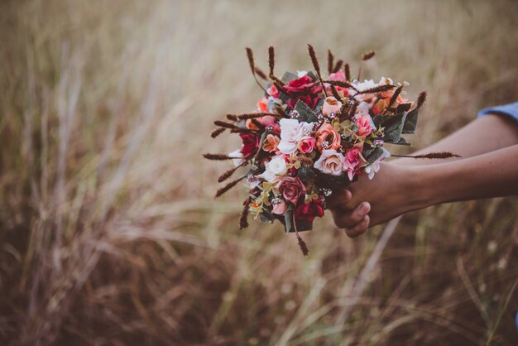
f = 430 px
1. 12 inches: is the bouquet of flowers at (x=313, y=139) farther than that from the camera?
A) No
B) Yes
B
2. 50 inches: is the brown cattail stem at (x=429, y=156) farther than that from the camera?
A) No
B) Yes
A
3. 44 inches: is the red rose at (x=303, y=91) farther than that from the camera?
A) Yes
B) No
B
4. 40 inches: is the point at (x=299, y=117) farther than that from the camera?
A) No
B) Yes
A
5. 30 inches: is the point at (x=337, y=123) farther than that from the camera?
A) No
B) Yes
A
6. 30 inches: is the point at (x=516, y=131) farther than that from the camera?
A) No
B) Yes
A
